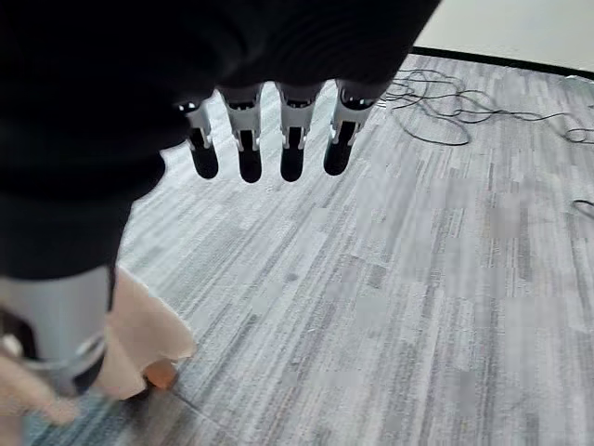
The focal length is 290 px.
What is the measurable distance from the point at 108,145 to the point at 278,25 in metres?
0.04

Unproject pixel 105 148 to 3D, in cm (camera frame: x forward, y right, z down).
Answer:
(6.4, -4.1, -2.0)

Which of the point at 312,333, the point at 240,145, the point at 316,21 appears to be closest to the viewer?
the point at 316,21

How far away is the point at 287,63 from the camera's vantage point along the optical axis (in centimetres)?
6.9

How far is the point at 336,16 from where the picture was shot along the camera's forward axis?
61 millimetres

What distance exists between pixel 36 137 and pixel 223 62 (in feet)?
0.13

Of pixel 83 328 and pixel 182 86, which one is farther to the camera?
pixel 83 328

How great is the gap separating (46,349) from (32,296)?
0.086ft

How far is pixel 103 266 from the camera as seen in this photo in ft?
0.30

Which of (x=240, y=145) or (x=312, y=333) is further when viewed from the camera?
(x=312, y=333)

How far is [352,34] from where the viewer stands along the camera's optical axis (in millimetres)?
65

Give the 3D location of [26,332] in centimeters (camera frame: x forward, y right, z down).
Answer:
(8.9, -8.1, 2.8)

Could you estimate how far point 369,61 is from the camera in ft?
0.24

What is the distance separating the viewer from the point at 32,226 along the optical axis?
6.8cm

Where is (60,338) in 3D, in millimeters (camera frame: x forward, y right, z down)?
(96, -76, 33)

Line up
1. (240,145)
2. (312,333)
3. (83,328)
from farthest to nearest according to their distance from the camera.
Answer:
(312,333), (240,145), (83,328)

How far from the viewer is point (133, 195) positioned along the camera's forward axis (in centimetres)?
7.6

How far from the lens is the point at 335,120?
0.415ft

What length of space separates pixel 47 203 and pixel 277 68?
6.2 centimetres

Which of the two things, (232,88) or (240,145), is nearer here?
(232,88)

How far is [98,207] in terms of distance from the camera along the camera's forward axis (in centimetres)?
7.2

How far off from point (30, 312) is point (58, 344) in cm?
1.8

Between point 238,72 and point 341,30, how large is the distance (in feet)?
0.08
